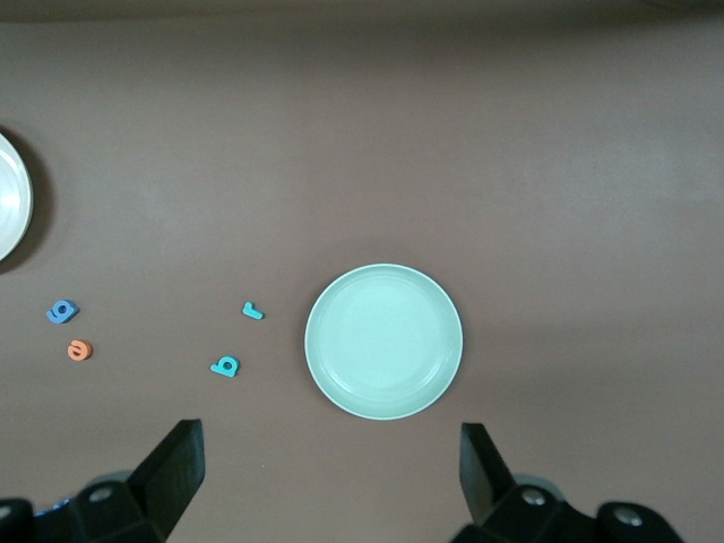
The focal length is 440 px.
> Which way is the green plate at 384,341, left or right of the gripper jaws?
right
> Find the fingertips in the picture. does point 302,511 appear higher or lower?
lower
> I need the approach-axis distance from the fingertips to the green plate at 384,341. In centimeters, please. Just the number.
40.1
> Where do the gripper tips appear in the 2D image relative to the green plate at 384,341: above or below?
below
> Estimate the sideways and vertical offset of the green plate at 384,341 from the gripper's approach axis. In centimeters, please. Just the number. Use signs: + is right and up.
[4.0, -7.5]
